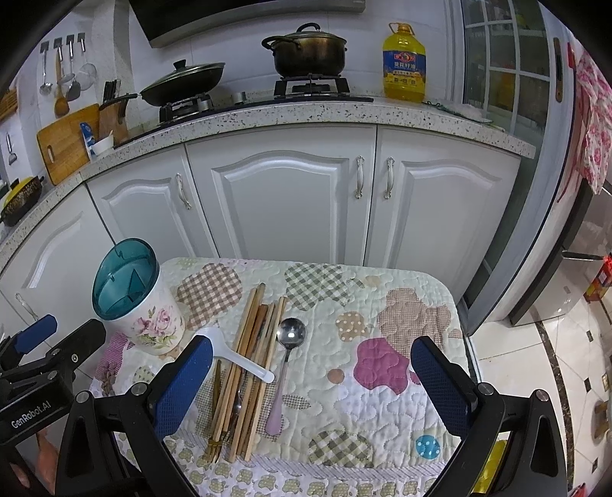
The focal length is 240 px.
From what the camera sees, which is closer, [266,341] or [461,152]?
[266,341]

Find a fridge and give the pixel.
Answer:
(583, 264)

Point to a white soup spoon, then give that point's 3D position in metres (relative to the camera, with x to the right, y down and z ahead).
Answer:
(237, 358), at (-0.090, 0.110, 0.276)

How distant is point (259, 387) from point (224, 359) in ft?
0.23

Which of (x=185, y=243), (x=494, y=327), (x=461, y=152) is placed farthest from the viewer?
(x=494, y=327)

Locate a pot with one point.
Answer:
[308,50]

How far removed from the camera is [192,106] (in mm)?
605

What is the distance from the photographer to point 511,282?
0.56 m

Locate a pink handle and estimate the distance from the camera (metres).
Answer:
(275, 414), 0.240 metres

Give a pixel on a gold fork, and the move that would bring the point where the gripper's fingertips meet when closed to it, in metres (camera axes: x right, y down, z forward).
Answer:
(215, 443), offset (-0.112, 0.167, 0.079)

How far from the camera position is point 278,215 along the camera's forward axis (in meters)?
0.60

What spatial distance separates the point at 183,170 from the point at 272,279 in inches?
14.97

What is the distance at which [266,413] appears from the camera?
0.24 metres

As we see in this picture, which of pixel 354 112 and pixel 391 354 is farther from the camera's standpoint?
pixel 354 112

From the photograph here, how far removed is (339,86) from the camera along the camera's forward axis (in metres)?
0.58

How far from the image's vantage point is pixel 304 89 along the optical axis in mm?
570

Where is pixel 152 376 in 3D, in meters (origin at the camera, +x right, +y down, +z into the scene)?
(-0.230, 0.155, 0.268)

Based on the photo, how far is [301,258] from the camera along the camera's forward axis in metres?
0.70

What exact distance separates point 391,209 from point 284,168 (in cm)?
28.5

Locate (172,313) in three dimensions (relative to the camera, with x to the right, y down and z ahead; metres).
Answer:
(-0.194, 0.060, 0.293)

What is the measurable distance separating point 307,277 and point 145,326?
10.43 inches

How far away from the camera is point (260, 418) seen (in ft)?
0.78

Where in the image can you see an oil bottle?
[404, 63]
